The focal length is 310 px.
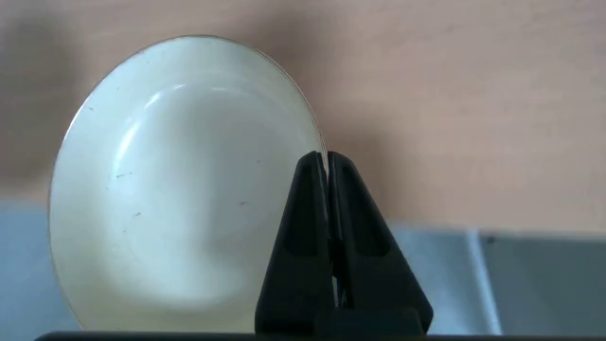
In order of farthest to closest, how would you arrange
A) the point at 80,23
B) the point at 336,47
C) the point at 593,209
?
the point at 80,23, the point at 336,47, the point at 593,209

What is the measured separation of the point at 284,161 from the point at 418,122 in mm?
95

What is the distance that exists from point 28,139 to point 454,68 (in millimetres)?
380

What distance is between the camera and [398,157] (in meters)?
0.191

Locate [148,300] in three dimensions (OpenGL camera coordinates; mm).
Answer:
(-80, -68, -159)

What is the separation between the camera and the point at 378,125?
0.202m

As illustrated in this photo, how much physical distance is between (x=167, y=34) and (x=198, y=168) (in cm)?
19.0

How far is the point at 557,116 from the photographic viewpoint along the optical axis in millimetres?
175

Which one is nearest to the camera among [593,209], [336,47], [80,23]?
[593,209]

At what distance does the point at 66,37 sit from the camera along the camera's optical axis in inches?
13.26

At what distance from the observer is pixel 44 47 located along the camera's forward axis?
1.125 feet

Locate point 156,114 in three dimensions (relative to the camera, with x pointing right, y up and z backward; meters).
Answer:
(-0.083, 0.032, -0.176)

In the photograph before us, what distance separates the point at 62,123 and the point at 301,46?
0.239 metres

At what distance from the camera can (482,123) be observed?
0.185 meters

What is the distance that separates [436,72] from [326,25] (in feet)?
0.308

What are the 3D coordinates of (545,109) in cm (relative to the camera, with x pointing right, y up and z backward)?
(14.2, 3.5, -17.7)

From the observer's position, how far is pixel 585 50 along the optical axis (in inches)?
7.17

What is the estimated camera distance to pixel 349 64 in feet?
0.732

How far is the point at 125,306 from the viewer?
0.156 m

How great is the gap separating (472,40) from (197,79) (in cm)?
17.8

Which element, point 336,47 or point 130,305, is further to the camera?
point 336,47

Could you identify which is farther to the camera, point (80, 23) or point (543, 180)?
point (80, 23)

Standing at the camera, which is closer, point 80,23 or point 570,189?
point 570,189
